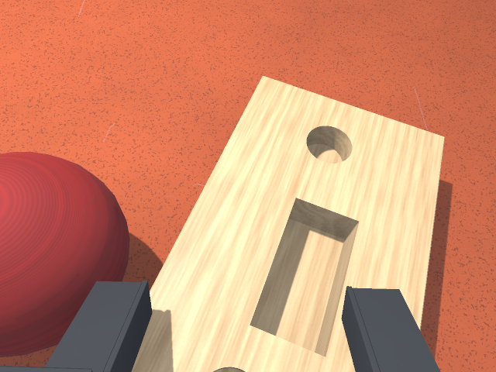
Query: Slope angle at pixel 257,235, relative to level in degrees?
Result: 0 degrees
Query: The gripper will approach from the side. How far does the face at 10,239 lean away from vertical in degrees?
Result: 67 degrees
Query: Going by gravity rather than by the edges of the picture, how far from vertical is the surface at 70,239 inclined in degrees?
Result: 41 degrees
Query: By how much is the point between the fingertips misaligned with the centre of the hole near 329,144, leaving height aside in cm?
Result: 8.1 centimeters
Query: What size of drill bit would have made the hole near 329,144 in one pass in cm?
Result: 2.1 centimeters
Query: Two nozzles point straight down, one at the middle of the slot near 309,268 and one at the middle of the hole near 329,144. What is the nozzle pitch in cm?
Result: 5.9 centimeters
